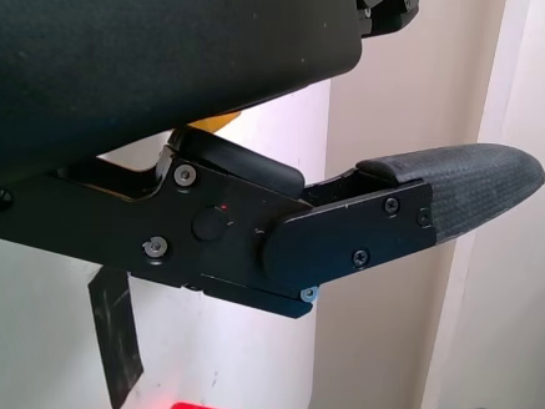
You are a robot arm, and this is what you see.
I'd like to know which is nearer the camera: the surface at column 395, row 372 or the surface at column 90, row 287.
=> The surface at column 90, row 287.
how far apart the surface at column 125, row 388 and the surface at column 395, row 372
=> ~43.2 in.
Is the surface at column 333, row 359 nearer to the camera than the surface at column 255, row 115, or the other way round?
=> The surface at column 255, row 115.
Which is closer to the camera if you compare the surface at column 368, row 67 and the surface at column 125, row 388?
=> The surface at column 125, row 388.
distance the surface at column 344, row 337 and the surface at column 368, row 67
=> ~26.0 in.
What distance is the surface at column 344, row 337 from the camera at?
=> ~47.9 in.
